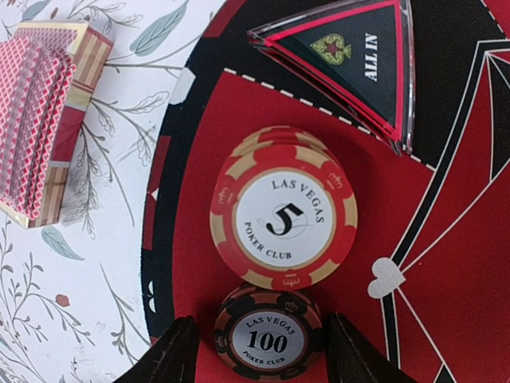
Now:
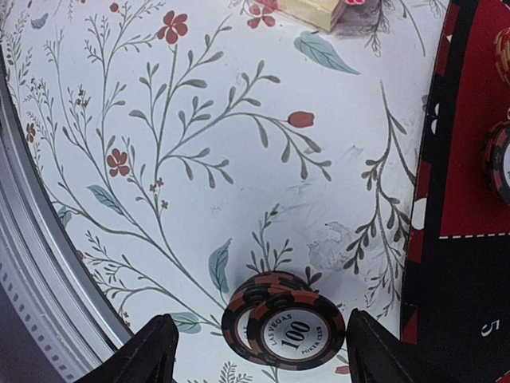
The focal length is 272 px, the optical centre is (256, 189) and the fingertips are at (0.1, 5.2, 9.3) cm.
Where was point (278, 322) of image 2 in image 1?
out of view
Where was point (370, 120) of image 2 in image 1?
[102, 300]
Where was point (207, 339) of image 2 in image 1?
out of view
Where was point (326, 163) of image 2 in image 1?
[87, 333]
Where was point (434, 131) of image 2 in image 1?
[154, 309]
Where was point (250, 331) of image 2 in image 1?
out of view
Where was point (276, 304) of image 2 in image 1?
out of view
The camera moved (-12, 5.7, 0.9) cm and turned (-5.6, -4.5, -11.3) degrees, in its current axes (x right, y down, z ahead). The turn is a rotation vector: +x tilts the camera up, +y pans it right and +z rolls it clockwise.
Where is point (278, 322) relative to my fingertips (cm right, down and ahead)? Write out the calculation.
Match in image 1: out of view, so can't triangulate
Estimated depth ≈ 9.6 cm
Right of the camera ≈ 0.9 cm
Down from the camera ≈ 5.1 cm
From the fingertips = (right, down, depth) − fingertips = (0.9, 5.1, 9.6) − (0.1, 5.2, 9.3) = (0.8, -0.1, 0.3) cm
If I closed now, would that point be between the fingertips? yes
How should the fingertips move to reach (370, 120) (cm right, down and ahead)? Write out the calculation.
Match in image 1: (102, 300)
Lens distortion: too large to triangulate
Estimated depth ≈ 10.7 cm
Right of the camera ≈ 4.9 cm
Down from the camera ≈ -3.0 cm
From the fingertips = (right, down, depth) − fingertips = (4.9, -3.0, 10.7) − (0.1, 5.2, 9.3) = (4.8, -8.2, 1.4) cm
If I closed now, would that point be between the fingertips? no
